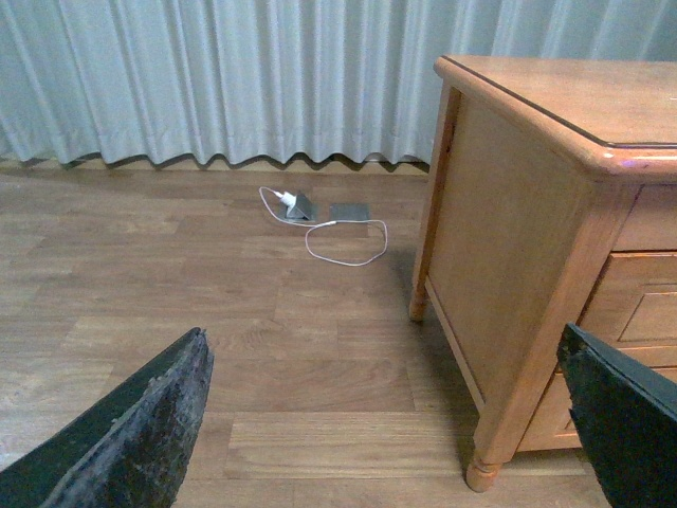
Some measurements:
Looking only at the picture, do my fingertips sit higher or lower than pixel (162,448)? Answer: In the picture, the fingertips appear higher than pixel (162,448).
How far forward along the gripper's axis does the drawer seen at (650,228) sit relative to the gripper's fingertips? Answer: It's 0.236 meters.
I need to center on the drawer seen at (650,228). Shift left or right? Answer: Right, as far as I can tell.
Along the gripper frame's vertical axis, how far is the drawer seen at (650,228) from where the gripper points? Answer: Move 0.081 meters down.
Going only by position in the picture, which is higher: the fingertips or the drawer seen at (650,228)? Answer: In the picture, the drawer seen at (650,228) appears higher than the fingertips.
